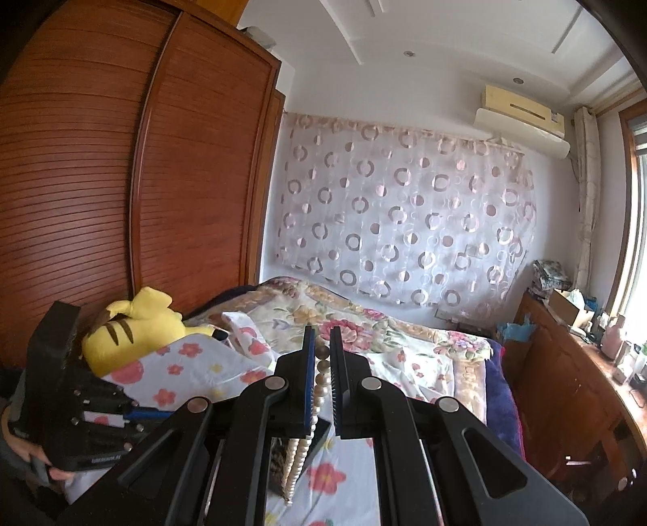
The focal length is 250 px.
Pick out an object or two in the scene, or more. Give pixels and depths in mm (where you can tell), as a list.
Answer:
- cream bead necklace (299, 448)
- wooden wardrobe (122, 182): 635 mm

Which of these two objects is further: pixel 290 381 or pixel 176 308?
pixel 176 308

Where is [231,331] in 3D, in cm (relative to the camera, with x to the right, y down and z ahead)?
(-35.5, 22.7, 90.9)

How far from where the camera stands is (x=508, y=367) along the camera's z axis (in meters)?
1.324

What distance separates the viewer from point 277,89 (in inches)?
74.56

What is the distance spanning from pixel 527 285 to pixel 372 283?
4.703ft

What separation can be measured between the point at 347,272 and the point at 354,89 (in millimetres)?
1715

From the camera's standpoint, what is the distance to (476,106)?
1.435 metres

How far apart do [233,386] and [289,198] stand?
2.067 m

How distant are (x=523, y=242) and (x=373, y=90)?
1.832 meters

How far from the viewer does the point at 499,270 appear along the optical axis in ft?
5.463

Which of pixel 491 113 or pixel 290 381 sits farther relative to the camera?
pixel 491 113

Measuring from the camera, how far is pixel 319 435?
0.298 meters

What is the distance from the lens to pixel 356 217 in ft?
6.811

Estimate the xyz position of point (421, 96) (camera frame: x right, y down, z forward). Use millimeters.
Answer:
(839, -1498, 1609)

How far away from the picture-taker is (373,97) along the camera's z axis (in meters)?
1.769

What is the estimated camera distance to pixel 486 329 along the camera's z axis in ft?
5.704

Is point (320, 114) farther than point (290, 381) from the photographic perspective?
Yes
